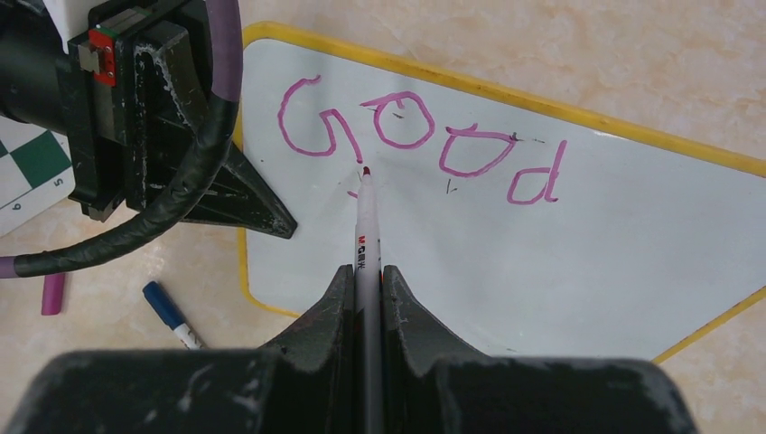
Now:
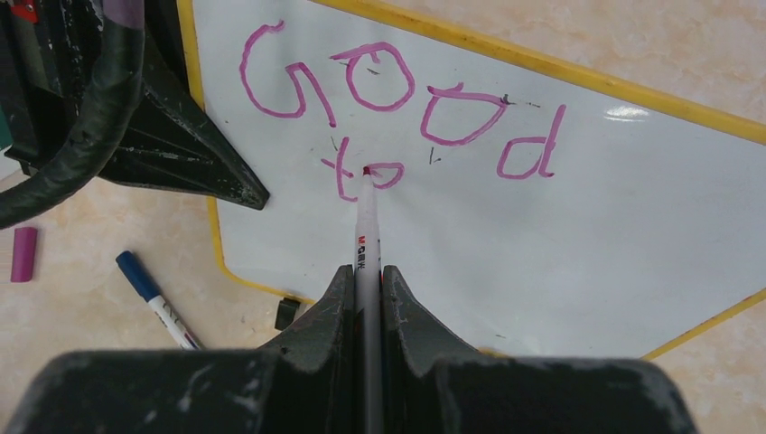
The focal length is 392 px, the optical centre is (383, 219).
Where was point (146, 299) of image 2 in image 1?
[172, 327]
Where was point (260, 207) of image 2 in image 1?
[289, 236]
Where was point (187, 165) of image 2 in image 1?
[224, 200]
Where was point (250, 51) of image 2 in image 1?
[288, 101]
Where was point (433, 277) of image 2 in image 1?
[448, 295]
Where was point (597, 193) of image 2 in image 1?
[597, 214]
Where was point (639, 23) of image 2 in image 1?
[621, 55]
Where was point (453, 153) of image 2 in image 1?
[467, 183]
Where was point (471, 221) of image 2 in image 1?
[484, 243]
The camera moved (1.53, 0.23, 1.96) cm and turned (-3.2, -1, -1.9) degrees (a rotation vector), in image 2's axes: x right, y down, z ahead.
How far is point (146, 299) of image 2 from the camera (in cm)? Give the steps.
Match in image 1: (172, 327)
Lens distortion: small
Corrected for the turn = (172, 327) rotated by (3.2, 1, 1.9) degrees = (180, 296)
Shift in x = 180 - 146 = 34 px
Pixels from centre = 180 - 383 = -203 px
Depth = (focal length × move right - pixels from centre × move ahead) / shift = (392 × 1.53 - (-203) × 1.96) / 34 = (599.76 - (-397.88)) / 34 = 997.64 / 34 = 29.3 cm
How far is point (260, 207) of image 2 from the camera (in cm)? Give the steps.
Match in image 1: (289, 236)
Lens distortion: small
Corrected for the turn = (289, 236) rotated by (3.2, 1, 1.9) degrees = (296, 211)
Shift in x = 296 - 260 = 36 px
Pixels from centre = 296 - 383 = -87 px
Depth = (focal length × move right - pixels from centre × move ahead) / shift = (392 × 1.53 - (-87) × 1.96) / 36 = (599.76 - (-170.52)) / 36 = 770.28 / 36 = 21.4 cm
